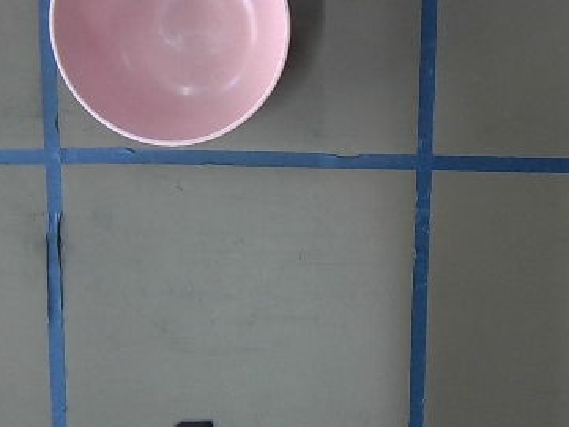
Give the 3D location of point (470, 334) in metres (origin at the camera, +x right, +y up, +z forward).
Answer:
(0.122, -0.080, 0.475)

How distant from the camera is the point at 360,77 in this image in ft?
1.497

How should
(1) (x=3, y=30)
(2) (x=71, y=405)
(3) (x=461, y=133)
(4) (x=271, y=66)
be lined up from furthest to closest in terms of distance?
(2) (x=71, y=405), (1) (x=3, y=30), (3) (x=461, y=133), (4) (x=271, y=66)

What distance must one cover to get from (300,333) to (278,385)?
0.039 meters

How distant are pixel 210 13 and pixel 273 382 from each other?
0.244 metres

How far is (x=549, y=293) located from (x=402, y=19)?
7.94 inches

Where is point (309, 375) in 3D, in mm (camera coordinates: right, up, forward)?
(17, -108, 495)

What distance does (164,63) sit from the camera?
466 mm

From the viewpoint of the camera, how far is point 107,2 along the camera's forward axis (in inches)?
17.68

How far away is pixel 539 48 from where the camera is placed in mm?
437

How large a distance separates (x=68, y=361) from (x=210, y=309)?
0.103 metres

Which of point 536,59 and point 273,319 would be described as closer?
point 536,59

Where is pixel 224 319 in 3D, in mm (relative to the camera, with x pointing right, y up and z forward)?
(-39, -70, 497)

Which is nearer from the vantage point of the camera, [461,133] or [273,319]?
[461,133]

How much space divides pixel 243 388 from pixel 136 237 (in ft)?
0.405

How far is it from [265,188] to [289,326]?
9.4 cm

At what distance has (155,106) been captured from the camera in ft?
1.498

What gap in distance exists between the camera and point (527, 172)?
17.79 inches

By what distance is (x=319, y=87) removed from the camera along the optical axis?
46.1 cm

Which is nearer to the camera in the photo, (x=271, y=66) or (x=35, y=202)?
(x=271, y=66)

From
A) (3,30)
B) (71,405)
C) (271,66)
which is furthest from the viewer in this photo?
(71,405)

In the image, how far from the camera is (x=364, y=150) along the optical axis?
0.464m

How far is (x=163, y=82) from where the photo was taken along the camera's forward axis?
46.6 centimetres
